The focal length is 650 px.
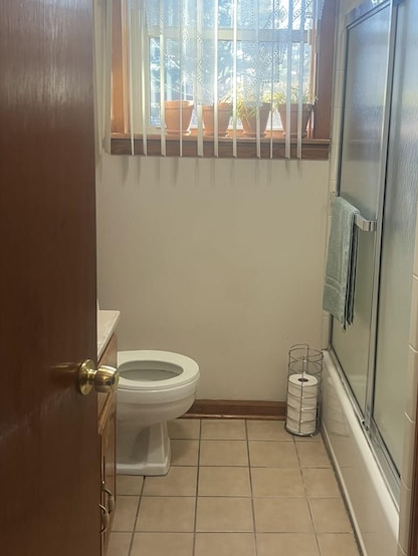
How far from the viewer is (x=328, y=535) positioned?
229 cm

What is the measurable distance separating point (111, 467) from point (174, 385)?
1.56 feet

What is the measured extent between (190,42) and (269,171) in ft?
2.14

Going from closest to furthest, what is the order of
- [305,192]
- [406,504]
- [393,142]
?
[406,504]
[393,142]
[305,192]

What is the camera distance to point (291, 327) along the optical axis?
3.06 meters

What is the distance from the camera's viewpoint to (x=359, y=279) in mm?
2454

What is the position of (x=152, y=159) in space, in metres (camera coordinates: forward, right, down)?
(2.86, -0.25, -0.53)

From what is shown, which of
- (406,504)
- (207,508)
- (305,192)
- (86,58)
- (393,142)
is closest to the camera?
(86,58)

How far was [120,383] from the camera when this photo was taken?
2.48m

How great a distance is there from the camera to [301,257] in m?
2.97

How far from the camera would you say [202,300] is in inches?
120

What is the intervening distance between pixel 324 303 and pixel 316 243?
32cm

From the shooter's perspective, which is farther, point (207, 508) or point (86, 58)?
point (207, 508)

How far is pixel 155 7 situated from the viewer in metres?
2.60

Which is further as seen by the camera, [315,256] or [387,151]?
[315,256]

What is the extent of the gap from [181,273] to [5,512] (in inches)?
86.2

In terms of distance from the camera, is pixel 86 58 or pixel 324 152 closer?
pixel 86 58

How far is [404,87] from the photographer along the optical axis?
1.92 m

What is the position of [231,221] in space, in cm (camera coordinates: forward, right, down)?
(293, 10, -26)

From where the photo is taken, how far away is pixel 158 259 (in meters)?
2.99

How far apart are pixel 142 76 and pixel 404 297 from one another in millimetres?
1465

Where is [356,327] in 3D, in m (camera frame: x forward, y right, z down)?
(2.51, 0.57, 0.19)

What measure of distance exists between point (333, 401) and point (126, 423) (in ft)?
2.78
